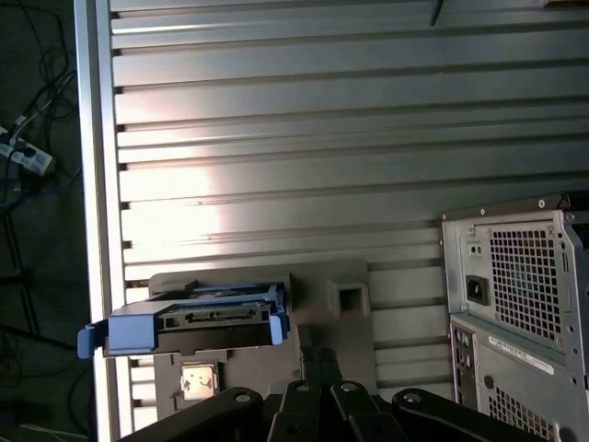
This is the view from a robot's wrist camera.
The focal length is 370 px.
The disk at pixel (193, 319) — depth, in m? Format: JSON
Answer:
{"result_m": 0.215}
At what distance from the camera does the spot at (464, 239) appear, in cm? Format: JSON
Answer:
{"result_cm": 35.1}
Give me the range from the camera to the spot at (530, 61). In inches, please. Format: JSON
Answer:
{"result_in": 15.0}
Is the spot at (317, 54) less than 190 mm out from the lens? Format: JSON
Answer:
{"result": false}
